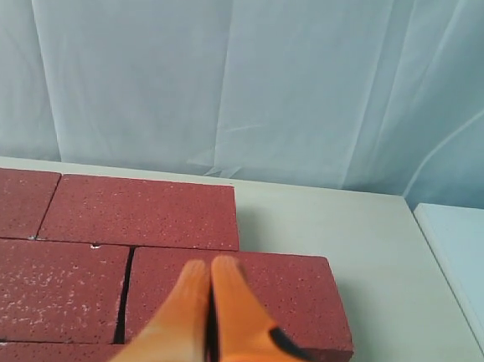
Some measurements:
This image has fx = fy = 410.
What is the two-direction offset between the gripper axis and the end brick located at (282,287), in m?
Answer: 0.081 to the right and 0.204 down
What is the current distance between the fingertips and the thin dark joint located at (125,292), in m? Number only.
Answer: 0.350
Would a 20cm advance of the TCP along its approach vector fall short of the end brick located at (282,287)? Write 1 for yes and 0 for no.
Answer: 1
